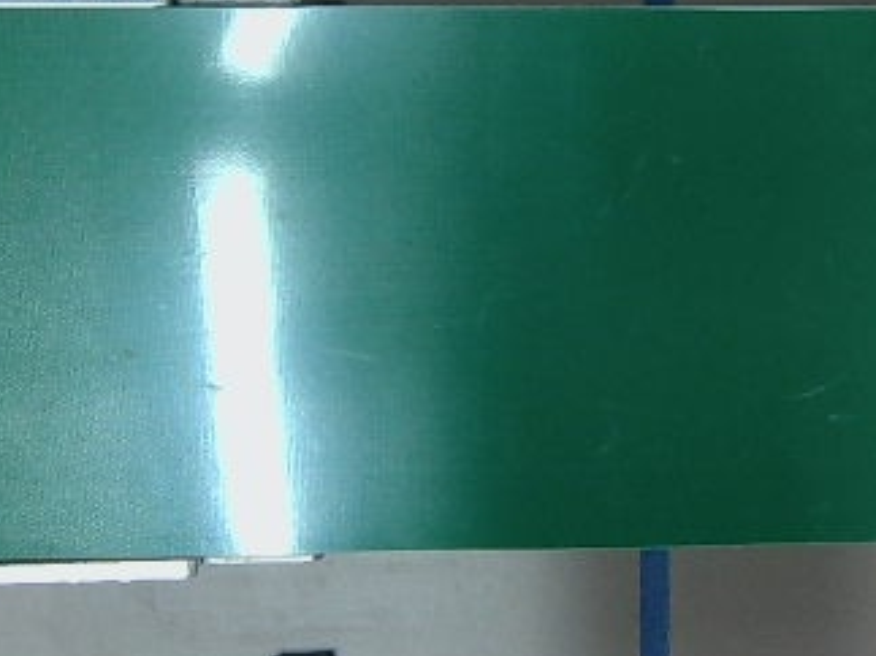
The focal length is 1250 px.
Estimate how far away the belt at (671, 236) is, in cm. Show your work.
Actual size ≈ 15.0 cm
Edges: (668, 8), (676, 545)
Apparent size = √((676 - 668)² + (545 - 8)²) = 537 px
Depth = focal length · actual size / apparent size = 1250 · 15.0 / 537 = 34.9 cm
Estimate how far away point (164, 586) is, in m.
0.42
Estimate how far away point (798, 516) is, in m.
0.36
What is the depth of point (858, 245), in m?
0.35
